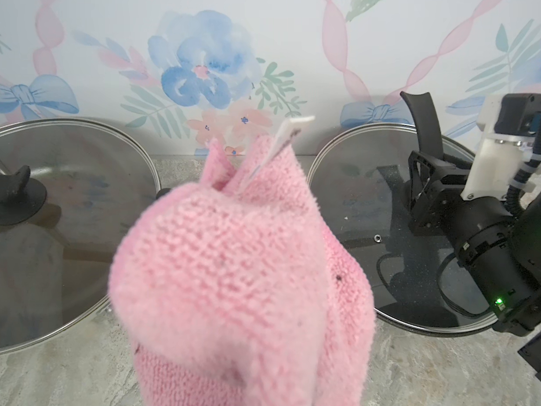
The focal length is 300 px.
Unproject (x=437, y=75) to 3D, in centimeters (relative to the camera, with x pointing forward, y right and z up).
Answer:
(48.4, 27.0, 19.1)

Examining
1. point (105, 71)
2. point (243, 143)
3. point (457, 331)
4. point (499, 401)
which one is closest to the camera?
point (457, 331)

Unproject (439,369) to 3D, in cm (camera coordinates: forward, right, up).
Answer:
(37.0, 22.7, -21.0)

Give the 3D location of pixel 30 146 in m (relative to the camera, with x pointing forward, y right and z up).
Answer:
(0.449, -0.347, 0.074)

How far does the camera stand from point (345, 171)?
448 millimetres

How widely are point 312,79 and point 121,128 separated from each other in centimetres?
33.0

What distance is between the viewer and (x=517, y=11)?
41.7 cm

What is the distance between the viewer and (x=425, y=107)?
14.91 inches

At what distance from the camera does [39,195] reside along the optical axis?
35.2cm

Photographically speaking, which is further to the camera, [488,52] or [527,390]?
[488,52]

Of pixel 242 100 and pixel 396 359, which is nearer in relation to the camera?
pixel 396 359

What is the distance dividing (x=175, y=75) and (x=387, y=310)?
426 mm

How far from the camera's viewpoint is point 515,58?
466 millimetres

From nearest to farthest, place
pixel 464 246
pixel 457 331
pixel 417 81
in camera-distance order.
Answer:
pixel 464 246 → pixel 457 331 → pixel 417 81

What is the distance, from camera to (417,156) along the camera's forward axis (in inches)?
14.14

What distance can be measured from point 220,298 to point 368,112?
0.530 m

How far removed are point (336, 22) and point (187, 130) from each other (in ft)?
0.937

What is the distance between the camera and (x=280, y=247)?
0.072 m

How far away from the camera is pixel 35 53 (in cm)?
43.2

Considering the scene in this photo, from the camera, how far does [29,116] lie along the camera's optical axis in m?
0.505

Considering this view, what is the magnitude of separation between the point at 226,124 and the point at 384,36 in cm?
27.5

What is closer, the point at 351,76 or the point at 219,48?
the point at 219,48

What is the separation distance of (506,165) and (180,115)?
455mm
